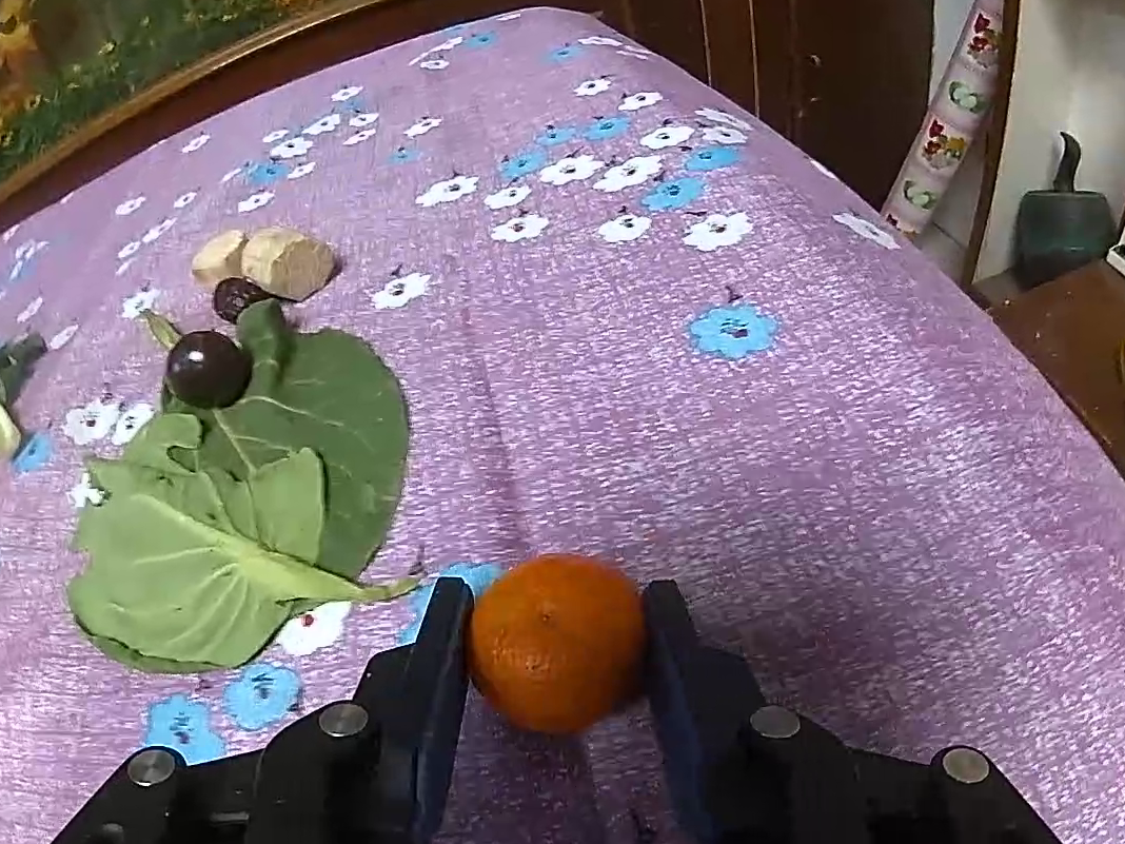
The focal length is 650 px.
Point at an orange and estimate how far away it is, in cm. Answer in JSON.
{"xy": [556, 641], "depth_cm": 10.1}
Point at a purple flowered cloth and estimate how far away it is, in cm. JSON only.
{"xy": [662, 351], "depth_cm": 17.2}
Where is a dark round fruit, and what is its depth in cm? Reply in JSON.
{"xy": [211, 365], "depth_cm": 19.1}
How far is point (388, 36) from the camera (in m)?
0.979
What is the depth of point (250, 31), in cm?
93.4
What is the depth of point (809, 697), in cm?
10.8
